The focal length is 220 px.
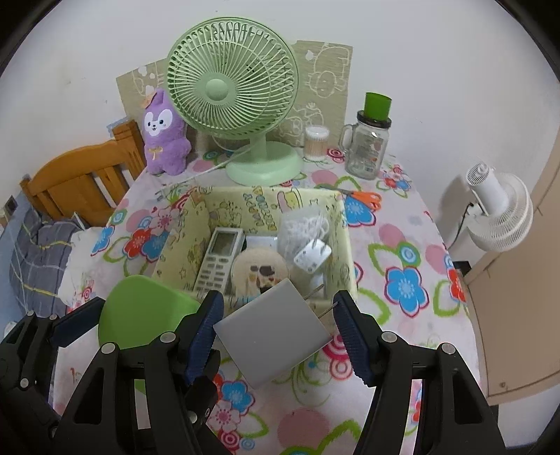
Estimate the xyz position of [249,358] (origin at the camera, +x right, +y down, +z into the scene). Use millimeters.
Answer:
(-13, 54, 87)

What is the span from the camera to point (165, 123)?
0.39 m

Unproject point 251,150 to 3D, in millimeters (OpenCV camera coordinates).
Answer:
(-58, -191, 430)

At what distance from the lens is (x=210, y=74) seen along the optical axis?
217 mm

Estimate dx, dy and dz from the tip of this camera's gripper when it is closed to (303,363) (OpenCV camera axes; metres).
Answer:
(0.028, 0.110, 0.094)

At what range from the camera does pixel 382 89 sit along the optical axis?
0.39m

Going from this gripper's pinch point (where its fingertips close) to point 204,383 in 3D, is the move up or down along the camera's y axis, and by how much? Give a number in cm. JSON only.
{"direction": "down", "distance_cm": 3.2}

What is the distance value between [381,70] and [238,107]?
375mm

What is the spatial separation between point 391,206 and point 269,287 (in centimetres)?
29.5

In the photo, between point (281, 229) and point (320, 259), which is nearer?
point (320, 259)

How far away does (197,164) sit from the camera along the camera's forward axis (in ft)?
1.62

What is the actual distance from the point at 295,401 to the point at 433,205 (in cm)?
80.7

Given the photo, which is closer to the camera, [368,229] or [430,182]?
[368,229]

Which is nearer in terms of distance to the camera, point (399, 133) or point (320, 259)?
point (320, 259)

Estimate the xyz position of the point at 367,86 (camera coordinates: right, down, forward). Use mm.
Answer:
(213, -367, 388)

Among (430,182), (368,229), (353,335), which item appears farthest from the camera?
(430,182)

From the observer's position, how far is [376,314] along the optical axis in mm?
256

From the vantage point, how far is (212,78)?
0.22m

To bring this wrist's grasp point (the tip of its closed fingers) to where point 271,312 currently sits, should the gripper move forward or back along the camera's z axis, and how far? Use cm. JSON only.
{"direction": "back", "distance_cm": 3.2}

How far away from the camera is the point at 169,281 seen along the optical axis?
0.21 m

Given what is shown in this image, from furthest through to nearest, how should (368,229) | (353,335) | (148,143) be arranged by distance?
1. (148,143)
2. (368,229)
3. (353,335)

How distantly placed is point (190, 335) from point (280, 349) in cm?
4.1

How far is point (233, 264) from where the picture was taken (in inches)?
10.34

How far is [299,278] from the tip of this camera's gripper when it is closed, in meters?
0.12

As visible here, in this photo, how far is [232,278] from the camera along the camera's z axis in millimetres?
251

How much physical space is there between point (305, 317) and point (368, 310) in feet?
0.68

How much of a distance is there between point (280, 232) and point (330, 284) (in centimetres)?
8.7
